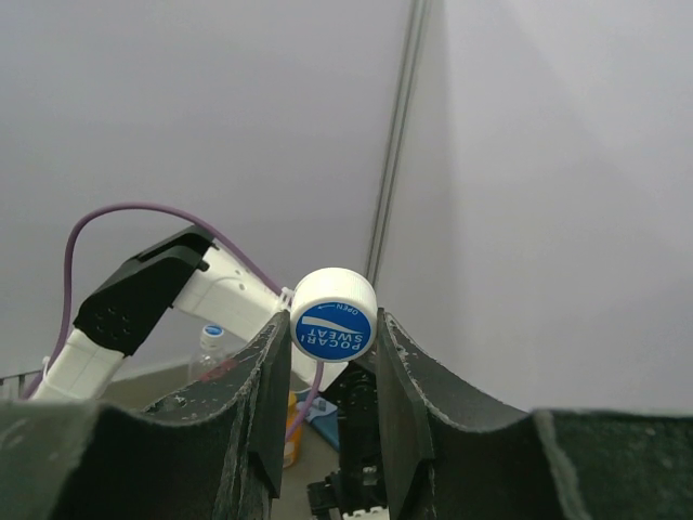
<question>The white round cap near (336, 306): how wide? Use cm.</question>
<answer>2.7 cm</answer>
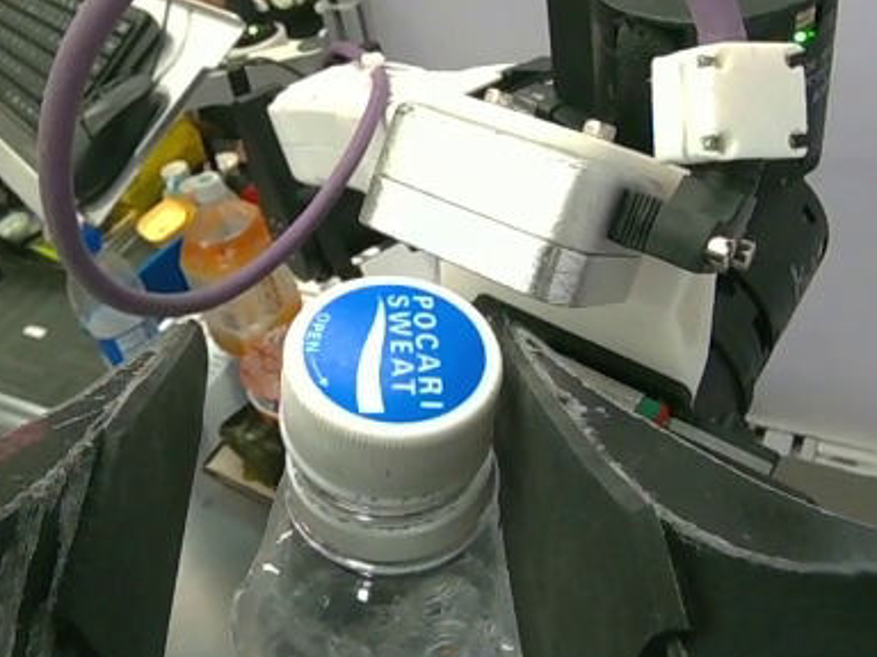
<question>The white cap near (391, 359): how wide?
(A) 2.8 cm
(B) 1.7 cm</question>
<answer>A</answer>
